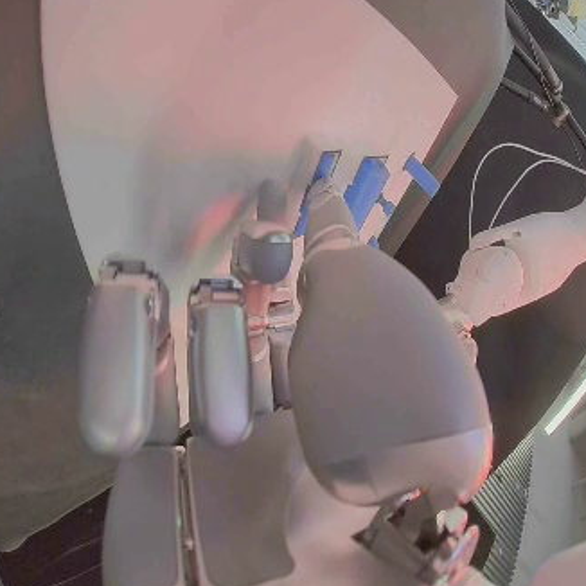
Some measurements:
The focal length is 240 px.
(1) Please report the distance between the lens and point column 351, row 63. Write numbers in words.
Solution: Ten centimetres.
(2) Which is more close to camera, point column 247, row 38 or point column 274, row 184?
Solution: Point column 247, row 38.
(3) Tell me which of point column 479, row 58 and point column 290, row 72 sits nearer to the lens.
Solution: Point column 290, row 72.
